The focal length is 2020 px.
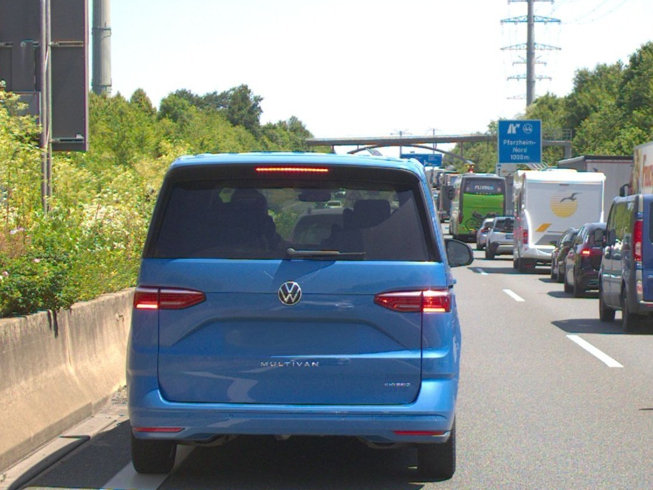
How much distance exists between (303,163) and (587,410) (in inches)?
230

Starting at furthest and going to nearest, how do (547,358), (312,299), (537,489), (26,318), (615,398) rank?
1. (547,358)
2. (615,398)
3. (26,318)
4. (537,489)
5. (312,299)

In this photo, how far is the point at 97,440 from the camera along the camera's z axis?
14.3 metres

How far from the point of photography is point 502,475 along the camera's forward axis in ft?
39.6

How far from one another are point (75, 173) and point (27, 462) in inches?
236

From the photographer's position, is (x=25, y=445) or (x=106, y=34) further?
(x=106, y=34)

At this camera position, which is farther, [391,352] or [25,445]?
[25,445]

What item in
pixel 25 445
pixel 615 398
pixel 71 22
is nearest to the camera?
pixel 25 445

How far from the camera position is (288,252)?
11.0 meters

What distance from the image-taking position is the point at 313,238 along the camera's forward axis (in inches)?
431

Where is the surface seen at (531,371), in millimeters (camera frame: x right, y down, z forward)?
(2044, 1260, 20110)

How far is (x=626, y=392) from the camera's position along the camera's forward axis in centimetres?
1798

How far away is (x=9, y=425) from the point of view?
41.7ft

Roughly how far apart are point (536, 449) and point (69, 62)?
8.26 metres

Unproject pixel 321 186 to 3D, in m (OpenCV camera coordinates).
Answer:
(-0.03, -0.32, 11.12)

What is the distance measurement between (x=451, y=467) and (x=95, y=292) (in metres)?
5.33

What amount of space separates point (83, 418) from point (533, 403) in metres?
4.03

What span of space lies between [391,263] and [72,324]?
506 cm

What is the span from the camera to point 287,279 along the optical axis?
35.8ft

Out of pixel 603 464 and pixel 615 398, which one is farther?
pixel 615 398

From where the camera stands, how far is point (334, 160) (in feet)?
36.7

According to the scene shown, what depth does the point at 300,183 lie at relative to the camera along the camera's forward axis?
11.0 meters

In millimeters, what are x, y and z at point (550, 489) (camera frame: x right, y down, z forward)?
(1265, 1374, 11365)
